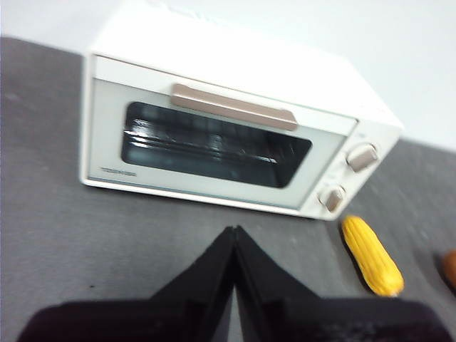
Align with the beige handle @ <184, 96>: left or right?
That's left.
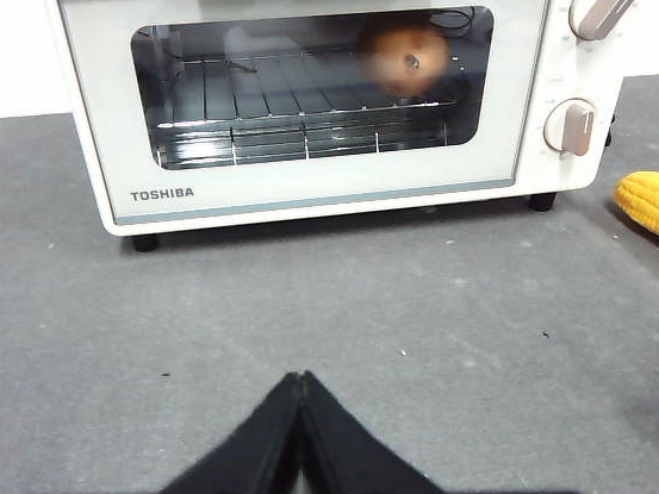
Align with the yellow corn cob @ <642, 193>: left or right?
That's right.
